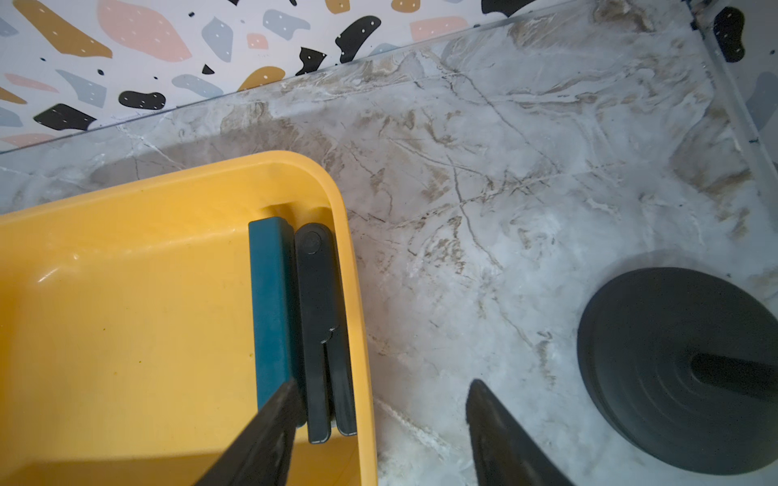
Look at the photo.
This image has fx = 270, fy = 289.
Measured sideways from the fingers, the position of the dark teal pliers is 5 centimeters to the left.
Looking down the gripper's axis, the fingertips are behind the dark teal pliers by 10 centimeters.
